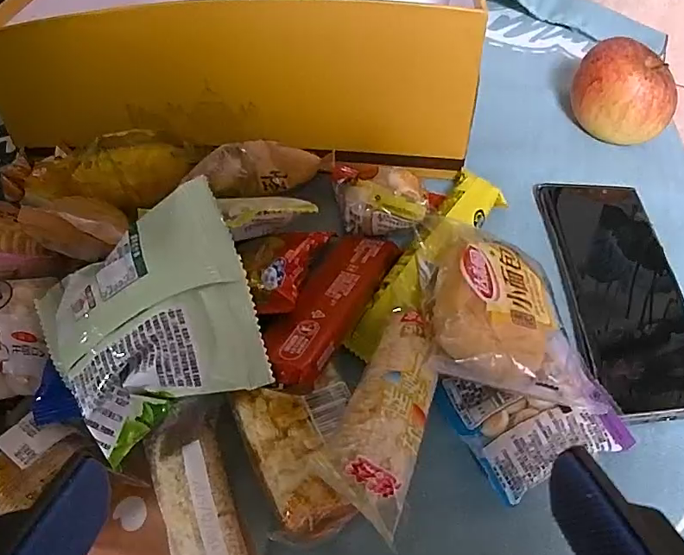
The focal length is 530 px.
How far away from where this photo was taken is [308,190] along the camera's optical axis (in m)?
0.321

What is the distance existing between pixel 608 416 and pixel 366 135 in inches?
7.88

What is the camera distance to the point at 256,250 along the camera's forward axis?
252 millimetres

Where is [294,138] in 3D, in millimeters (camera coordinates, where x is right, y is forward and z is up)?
(-28, 310, 83)

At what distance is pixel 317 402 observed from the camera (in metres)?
0.215

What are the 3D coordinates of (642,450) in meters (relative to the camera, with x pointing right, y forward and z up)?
(0.145, 0.216, -0.081)

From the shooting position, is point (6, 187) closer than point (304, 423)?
No

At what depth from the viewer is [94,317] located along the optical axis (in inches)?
7.42

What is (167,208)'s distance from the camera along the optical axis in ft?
0.666

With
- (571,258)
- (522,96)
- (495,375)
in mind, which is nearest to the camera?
(495,375)

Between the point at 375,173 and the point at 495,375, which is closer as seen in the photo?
the point at 495,375

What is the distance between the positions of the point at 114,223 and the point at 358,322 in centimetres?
13.6

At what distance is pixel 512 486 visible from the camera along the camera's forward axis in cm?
20.3

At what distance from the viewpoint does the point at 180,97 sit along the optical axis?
0.292 metres

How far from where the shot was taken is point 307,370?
207 millimetres

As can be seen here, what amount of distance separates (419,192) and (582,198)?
0.373 ft

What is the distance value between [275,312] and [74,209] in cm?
12.7

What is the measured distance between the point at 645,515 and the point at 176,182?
28.0 cm

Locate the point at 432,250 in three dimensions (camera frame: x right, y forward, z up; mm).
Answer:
(44, 258, 13)

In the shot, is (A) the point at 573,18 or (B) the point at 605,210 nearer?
(B) the point at 605,210

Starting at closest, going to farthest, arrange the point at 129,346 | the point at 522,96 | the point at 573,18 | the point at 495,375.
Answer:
the point at 129,346 < the point at 495,375 < the point at 522,96 < the point at 573,18

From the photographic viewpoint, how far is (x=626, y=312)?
25.7cm

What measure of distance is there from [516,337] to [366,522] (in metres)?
0.100
